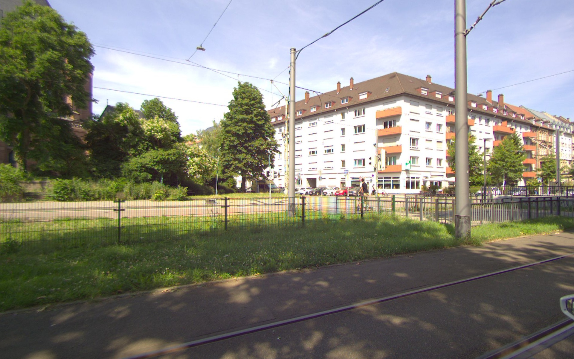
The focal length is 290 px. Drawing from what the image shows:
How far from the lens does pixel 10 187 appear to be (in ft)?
74.2

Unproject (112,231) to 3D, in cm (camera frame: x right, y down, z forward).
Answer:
(-509, 139, 847)

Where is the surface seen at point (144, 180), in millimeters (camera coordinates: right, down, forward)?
(-15287, -96, 31068)

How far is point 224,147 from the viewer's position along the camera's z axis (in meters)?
46.6

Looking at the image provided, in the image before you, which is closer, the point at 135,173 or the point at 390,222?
the point at 390,222

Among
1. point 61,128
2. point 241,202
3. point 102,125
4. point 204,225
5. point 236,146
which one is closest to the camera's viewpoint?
point 204,225

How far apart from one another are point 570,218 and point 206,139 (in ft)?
173

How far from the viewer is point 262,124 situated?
1697 inches

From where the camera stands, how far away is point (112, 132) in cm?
3422

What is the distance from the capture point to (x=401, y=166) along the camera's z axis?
46066 millimetres

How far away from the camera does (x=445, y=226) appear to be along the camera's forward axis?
29.4ft

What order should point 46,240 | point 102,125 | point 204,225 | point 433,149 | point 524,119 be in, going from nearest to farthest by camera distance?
point 46,240
point 204,225
point 102,125
point 433,149
point 524,119

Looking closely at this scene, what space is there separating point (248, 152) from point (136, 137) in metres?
15.1

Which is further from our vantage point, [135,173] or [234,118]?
[234,118]

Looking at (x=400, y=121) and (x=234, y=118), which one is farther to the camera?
(x=400, y=121)

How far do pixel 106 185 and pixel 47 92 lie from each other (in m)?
9.65

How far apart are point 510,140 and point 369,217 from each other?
44.0 meters

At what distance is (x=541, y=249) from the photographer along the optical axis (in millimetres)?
6708

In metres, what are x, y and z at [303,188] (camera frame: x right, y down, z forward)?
(2.53, 1.17, 52.86)

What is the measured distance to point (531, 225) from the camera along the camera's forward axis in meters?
9.45

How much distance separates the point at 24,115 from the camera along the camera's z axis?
87.3ft

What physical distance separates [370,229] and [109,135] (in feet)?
119

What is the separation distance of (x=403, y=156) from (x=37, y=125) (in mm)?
45233
